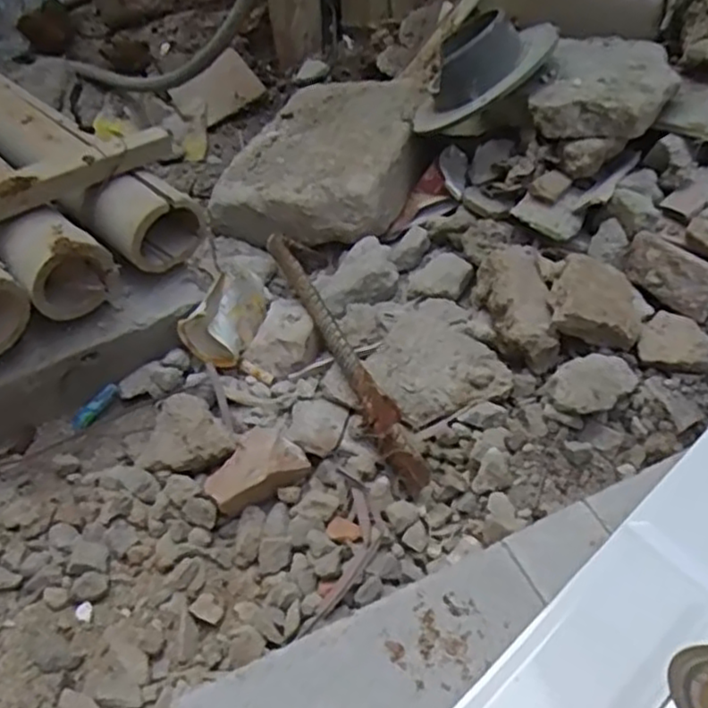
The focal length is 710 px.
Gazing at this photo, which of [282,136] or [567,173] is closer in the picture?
[567,173]

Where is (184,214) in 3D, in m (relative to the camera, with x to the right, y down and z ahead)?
(-0.152, -0.125, 0.641)

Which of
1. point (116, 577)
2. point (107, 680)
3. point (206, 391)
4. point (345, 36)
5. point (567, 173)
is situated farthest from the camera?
point (345, 36)

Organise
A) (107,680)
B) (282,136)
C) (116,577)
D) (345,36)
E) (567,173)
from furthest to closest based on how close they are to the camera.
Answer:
(345,36)
(282,136)
(567,173)
(116,577)
(107,680)

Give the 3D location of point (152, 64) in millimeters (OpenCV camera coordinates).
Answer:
(-286, -410, 1011)

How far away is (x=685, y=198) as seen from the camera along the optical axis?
0.67 m

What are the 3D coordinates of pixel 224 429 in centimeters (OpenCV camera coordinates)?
(-11.1, 6.5, 61.3)

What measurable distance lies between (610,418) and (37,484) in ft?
1.60

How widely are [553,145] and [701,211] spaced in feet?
0.49

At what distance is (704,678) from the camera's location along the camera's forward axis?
14.21 inches

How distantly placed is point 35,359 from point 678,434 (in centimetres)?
54.9

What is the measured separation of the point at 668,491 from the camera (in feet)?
1.62

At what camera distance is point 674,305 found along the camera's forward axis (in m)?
0.63

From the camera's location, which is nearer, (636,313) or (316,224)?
(636,313)

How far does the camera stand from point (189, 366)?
26.50 inches

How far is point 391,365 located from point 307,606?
0.22 meters

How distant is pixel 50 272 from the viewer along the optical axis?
570 millimetres

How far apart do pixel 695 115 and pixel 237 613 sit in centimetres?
62.1

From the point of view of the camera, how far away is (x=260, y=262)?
0.75 meters

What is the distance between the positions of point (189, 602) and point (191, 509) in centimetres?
7.2

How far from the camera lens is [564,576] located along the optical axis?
458 millimetres

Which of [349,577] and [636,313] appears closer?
[349,577]

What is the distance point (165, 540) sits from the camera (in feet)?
1.84
